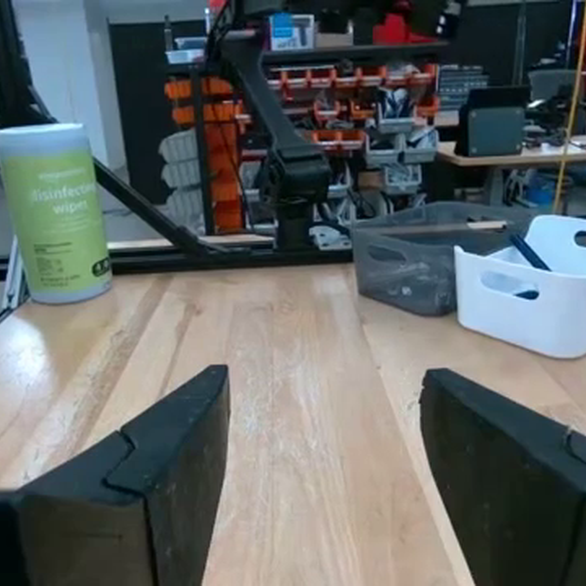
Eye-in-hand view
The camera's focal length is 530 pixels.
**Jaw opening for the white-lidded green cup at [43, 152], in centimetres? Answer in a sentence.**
The width across the white-lidded green cup at [43, 152] works out to 10.0 cm.

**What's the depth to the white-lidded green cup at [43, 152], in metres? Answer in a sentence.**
Seen from the camera, the white-lidded green cup at [43, 152] lies at a depth of 0.585 m.

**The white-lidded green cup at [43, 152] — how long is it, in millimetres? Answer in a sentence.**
The longest measurement of the white-lidded green cup at [43, 152] is around 208 mm.

